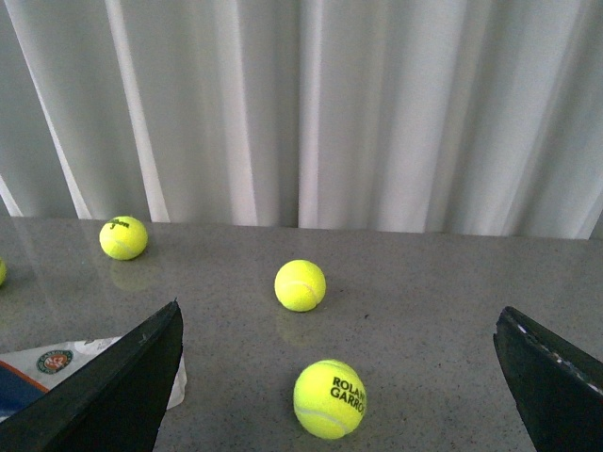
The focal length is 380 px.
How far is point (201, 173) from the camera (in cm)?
69.0
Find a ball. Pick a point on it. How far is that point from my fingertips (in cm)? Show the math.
Where the fingertips would meet: at (331, 314), depth ≈ 10.0 cm
Ball: at (330, 395), depth ≈ 32.2 cm
Ahead = object depth - fingertip depth = 32.2 - 10.0 = 22.2 cm
Right of the fingertips ≈ 1.7 cm
Down from the fingertips ≈ 12.0 cm
Straight-line distance = √(ahead² + right² + down²) = √(22.2² + 1.7² + 12.0²) = 25.3 cm
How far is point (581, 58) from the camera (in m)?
0.556
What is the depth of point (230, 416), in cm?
36.8
